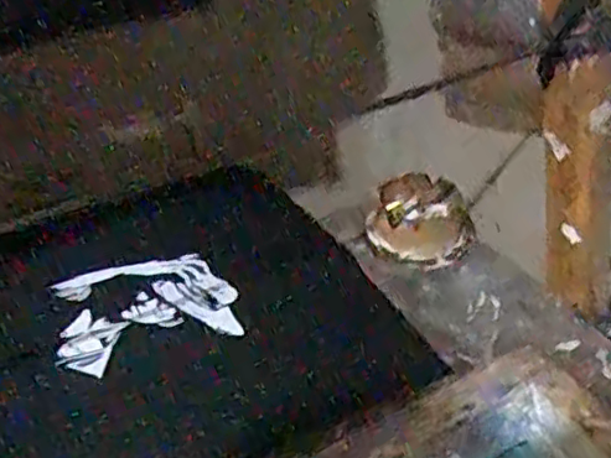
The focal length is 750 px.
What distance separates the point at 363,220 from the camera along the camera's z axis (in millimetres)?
728

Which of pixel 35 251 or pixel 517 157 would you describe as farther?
pixel 517 157

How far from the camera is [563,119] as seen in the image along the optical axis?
22.74 inches

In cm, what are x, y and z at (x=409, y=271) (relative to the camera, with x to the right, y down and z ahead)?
(9.5, 3.9, 67.5)

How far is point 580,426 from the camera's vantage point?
497 millimetres

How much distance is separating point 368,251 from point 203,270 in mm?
154

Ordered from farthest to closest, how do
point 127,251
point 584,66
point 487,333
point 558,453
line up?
point 127,251
point 487,333
point 584,66
point 558,453

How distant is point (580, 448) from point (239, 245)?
358 mm

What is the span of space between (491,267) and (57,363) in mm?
379

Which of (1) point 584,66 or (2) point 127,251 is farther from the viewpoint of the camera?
(2) point 127,251

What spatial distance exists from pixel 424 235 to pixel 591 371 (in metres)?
0.194

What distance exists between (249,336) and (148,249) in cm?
13.7

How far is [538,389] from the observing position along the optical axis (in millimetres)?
526

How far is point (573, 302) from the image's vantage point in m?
0.632

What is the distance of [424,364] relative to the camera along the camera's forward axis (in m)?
0.610

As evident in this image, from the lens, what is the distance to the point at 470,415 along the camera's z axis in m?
0.510

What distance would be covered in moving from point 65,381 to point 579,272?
42.9 cm

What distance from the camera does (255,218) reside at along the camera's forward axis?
70.0 centimetres

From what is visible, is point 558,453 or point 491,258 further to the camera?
point 491,258

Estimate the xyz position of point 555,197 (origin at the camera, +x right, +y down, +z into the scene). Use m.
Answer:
(0.207, -0.026, 0.606)

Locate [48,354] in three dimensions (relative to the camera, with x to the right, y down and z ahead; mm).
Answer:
(-201, 99, 597)

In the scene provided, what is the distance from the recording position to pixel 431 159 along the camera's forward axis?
2.479 ft

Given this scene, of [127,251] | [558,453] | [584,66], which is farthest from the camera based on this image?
[127,251]
